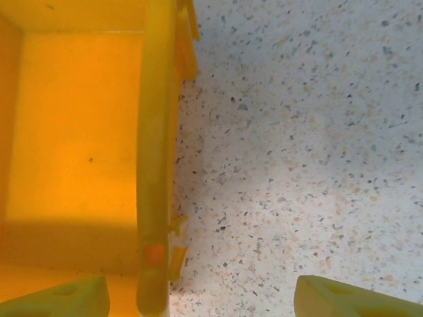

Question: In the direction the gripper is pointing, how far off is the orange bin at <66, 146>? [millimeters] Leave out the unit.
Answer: 99

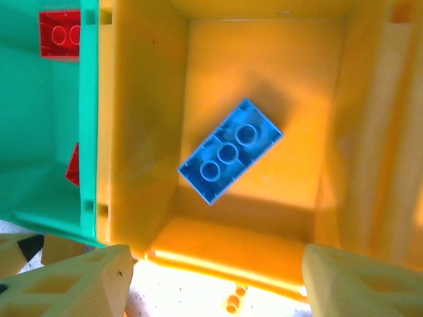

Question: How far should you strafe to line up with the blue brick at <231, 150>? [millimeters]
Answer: 10 to the right

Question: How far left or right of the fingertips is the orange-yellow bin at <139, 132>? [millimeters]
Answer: 41 to the left

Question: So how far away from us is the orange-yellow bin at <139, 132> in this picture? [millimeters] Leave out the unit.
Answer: 138

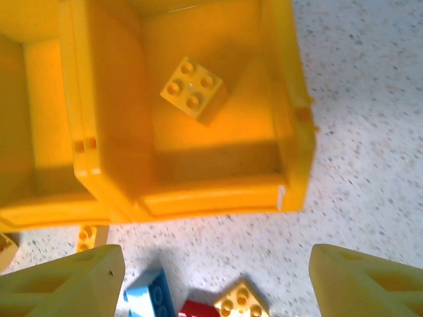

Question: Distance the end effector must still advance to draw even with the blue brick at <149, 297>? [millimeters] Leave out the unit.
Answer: 58

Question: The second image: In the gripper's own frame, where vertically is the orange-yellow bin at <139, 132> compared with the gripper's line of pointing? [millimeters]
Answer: 25 up

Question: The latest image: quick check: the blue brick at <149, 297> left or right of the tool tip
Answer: left

